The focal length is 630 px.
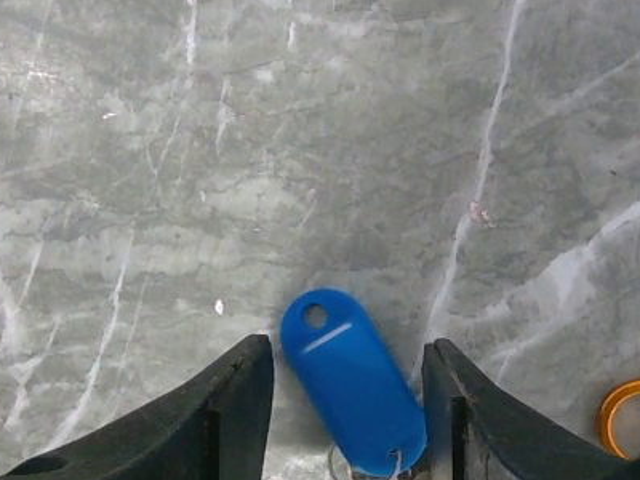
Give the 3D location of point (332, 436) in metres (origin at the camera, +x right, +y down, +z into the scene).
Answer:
(0.003, 0.046, 0.145)

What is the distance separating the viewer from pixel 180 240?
0.524ft

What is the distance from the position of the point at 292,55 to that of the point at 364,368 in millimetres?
76

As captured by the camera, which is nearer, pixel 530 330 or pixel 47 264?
pixel 530 330

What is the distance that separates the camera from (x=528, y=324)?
0.478 ft

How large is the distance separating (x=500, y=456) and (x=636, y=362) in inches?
3.43

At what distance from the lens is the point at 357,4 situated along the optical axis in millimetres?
149

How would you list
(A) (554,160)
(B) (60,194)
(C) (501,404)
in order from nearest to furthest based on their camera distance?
(C) (501,404) < (A) (554,160) < (B) (60,194)

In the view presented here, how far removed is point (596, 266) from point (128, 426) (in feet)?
0.350

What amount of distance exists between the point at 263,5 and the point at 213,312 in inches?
2.95

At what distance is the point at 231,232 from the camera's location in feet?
0.517

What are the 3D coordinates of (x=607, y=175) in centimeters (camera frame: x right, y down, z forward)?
(6.6, -1.5, 14.1)

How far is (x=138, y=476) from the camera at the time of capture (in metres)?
0.070

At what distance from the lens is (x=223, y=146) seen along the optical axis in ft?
0.514

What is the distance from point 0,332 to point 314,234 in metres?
0.087

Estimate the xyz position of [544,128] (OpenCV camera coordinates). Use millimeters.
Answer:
(52, -26, 143)

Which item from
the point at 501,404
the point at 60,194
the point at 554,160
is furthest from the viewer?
the point at 60,194

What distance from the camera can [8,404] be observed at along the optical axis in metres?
0.171

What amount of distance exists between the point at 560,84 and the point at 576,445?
93 millimetres

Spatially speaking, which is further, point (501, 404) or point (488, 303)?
point (488, 303)

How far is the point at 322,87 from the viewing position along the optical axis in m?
0.152

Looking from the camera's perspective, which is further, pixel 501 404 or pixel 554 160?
pixel 554 160

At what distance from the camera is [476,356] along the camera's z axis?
0.486 feet
